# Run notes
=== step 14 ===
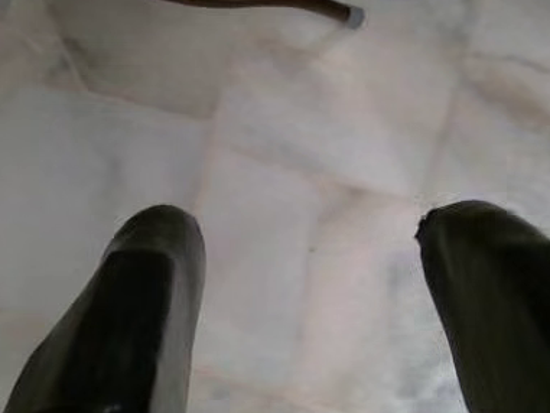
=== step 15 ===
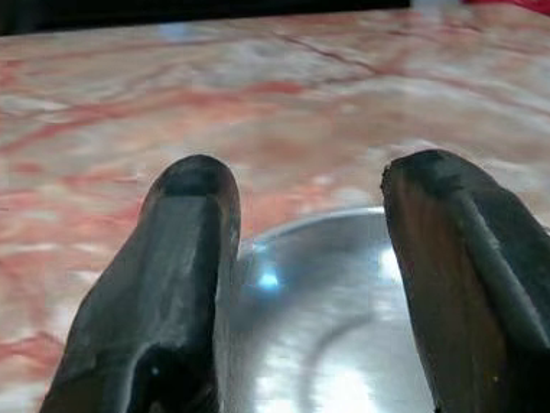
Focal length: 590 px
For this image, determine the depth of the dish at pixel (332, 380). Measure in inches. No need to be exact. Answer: 9
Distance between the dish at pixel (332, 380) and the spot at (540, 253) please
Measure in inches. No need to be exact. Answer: 7
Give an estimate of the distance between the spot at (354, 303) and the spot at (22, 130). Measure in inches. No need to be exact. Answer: 15
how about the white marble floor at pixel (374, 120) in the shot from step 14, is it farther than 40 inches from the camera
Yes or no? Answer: No.
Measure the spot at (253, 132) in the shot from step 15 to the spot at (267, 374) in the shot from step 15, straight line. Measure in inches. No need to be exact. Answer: 12
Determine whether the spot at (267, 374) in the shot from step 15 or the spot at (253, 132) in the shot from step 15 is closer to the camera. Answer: spot at (267, 374) in the shot from step 15
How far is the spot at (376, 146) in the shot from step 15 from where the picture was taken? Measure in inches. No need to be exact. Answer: 18
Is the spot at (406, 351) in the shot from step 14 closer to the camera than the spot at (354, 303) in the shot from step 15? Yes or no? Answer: No.
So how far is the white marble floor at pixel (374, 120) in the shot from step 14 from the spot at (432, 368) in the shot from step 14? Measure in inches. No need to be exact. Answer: 12
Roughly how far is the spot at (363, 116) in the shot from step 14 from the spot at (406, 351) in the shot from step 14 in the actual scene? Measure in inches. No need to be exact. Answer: 11
